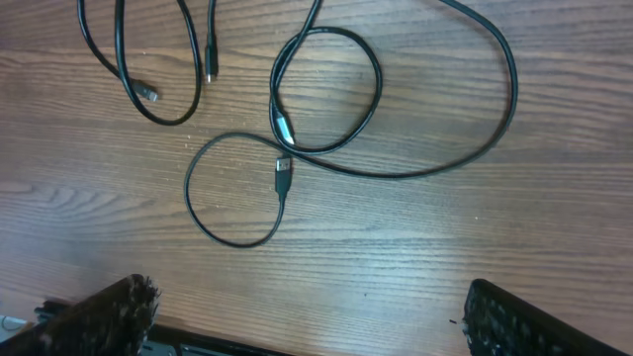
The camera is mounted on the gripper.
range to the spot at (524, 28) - 0.23 m
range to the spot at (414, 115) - 0.27 m
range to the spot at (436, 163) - 0.28 m
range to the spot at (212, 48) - 0.28 m
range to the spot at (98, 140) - 0.36 m
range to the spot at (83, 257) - 0.44 m
